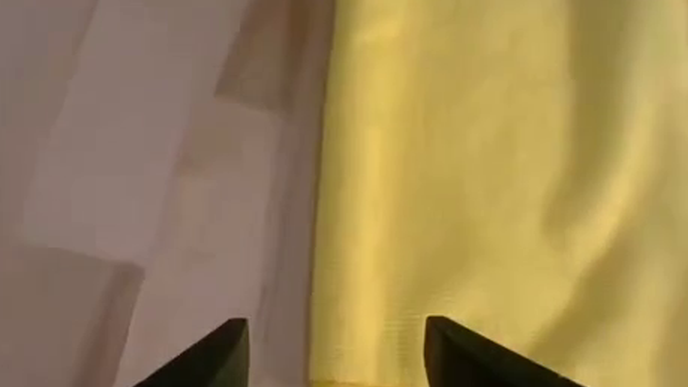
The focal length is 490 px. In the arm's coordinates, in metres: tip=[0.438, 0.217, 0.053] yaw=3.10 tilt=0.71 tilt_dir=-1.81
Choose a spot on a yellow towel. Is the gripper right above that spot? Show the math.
Yellow towel: at (538, 186)
Where the gripper would land: (296, 367)
Error right in the picture ≈ 0.101 m
Error up in the picture ≈ 0.074 m
Picture right, in the arm's axes = (cos(yaw), sin(yaw)) = (cos(3.10), sin(3.10)) = (-0.999, 0.042)
Picture up, in the arm's axes = (-sin(yaw), cos(yaw)) = (-0.042, -0.999)
Move = error right · picture right + error up · picture up = 0.101 · (-0.999, 0.042) + 0.074 · (-0.042, -0.999) = (-0.104, -0.070) m
Target = tip + move = (0.438, 0.217) + (-0.104, -0.070) = (0.334, 0.147) m
Length of the move = √((-0.104)² + (-0.070)²) = 0.125 m
Lined up (within 0.02 m)? 0.125 ≥ 0.02, so no
